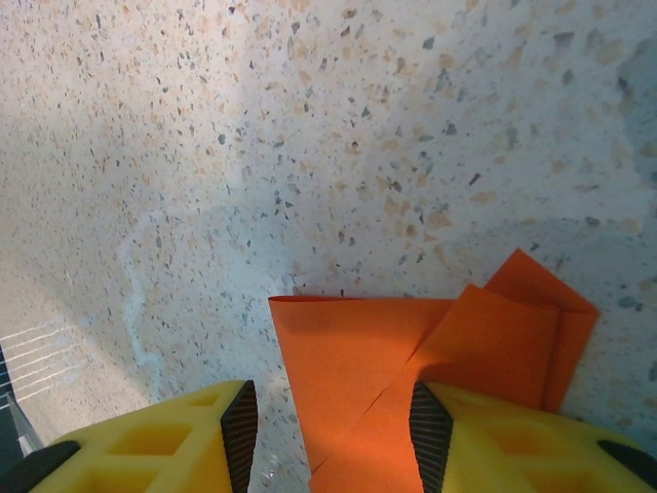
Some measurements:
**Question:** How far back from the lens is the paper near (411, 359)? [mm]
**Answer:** About 89mm.

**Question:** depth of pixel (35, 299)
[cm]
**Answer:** About 32.9cm.

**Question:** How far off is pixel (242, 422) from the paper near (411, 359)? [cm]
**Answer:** About 3.8cm.

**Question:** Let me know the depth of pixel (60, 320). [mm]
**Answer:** About 294mm.

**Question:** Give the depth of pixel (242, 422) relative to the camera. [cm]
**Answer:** About 8.2cm.

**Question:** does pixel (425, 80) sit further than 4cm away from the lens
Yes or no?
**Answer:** Yes.

